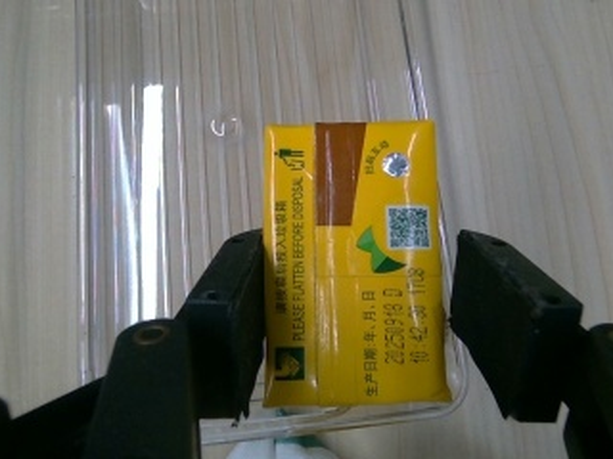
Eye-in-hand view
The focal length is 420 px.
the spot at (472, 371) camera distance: 7.7 inches
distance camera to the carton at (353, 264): 3.0 inches
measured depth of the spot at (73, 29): 9.0 inches
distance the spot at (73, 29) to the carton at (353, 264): 9.2 inches
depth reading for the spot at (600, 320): 7.8 inches
